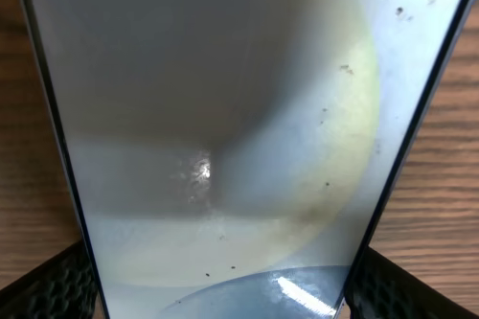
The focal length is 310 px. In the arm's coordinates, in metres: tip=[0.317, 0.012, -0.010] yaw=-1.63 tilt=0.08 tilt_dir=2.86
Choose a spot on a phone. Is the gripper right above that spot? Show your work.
Phone: pixel (239, 84)
Spot straight below the gripper: (223, 257)
Error right in the picture ≈ 0.003 m
Error up in the picture ≈ 0.057 m
Picture right, in the arm's axes = (cos(yaw), sin(yaw)) = (cos(-1.63), sin(-1.63)) = (-0.059, -0.998)
Picture up, in the arm's axes = (-sin(yaw), cos(yaw)) = (0.998, -0.059)
Move = error right × picture right + error up × picture up = 0.003 × (-0.059, -0.998) + 0.057 × (0.998, -0.059) = (0.057, -0.006) m
Target = tip + move = (0.317, 0.012) + (0.057, -0.006) = (0.374, 0.006) m
Distance to move = √(0.057² + (-0.006)²) = 0.057 m
Lined up (within 0.02 m)? 0.057 ≥ 0.02, so no
